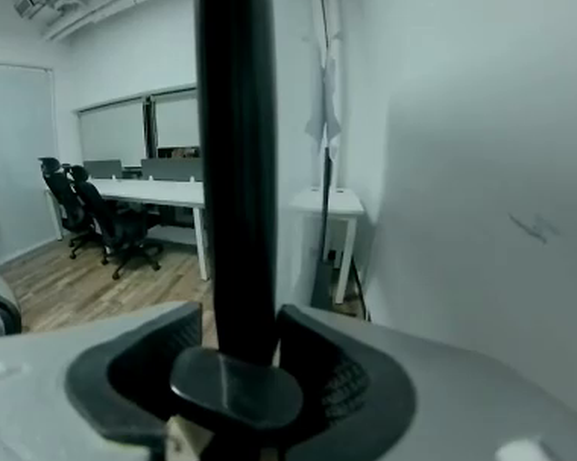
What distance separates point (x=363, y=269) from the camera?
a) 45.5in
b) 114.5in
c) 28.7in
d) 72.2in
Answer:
d
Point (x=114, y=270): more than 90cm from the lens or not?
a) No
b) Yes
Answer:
b
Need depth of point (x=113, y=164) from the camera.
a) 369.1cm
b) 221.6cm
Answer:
b
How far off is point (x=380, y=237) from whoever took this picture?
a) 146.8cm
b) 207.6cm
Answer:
a
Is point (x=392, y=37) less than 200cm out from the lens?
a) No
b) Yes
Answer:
b
